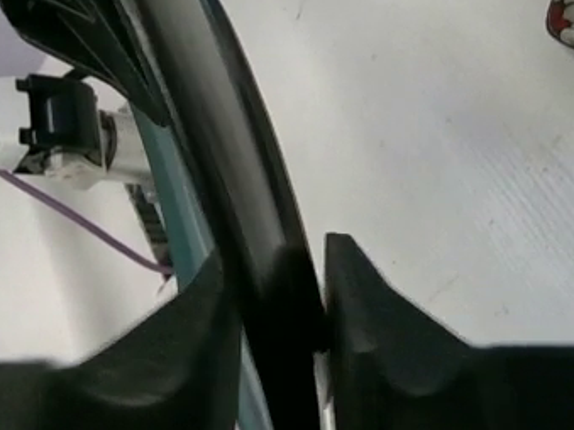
Q1. Give a pixel on the table, and its distance along the optical axis in cm. Answer "none" if you can't see it.
A1. [419, 38], 47 centimeters

